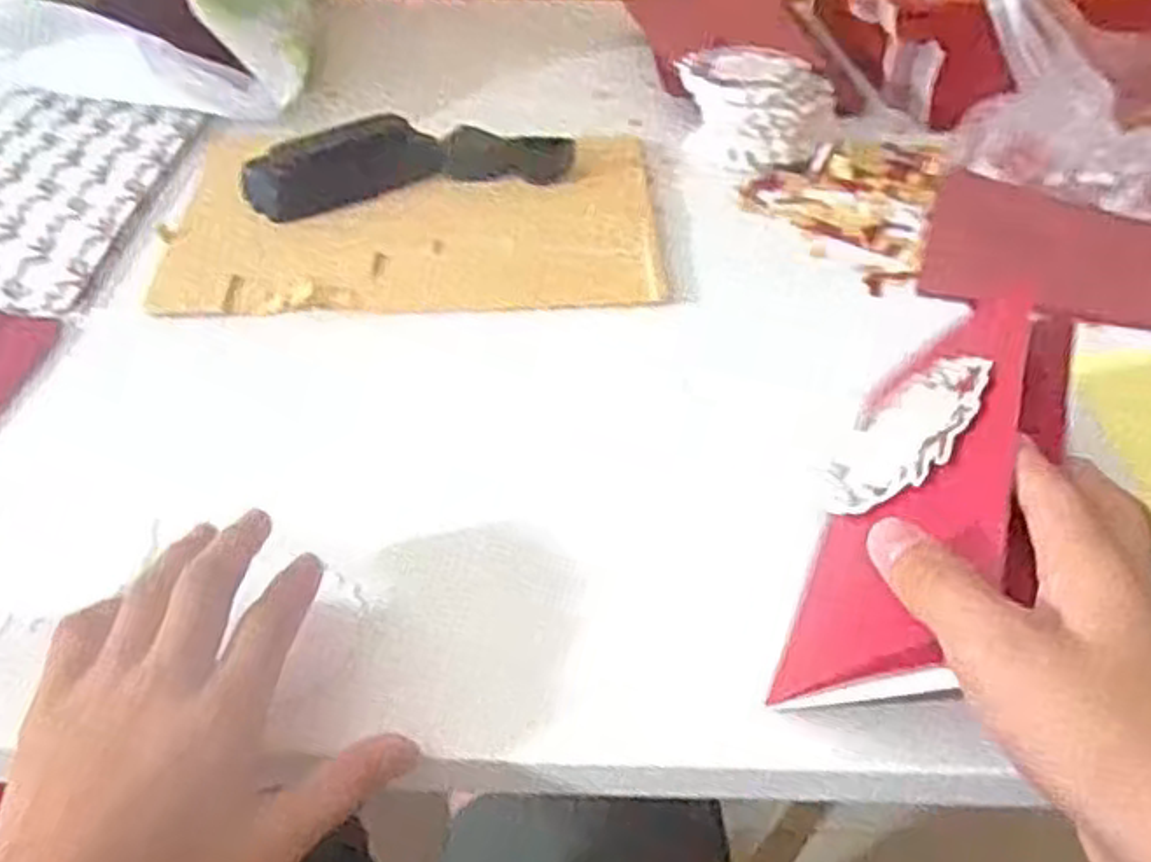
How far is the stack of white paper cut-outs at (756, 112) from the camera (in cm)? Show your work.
Edges: (680, 87), (833, 87)
True size ≈ 9.0 cm
Apparent size = 833 - 680 = 153 px
Focal length ≈ 1020 px
Depth = focal length × true size / apparent size = 1020 × 9.0 / 153 = 60.0 cm
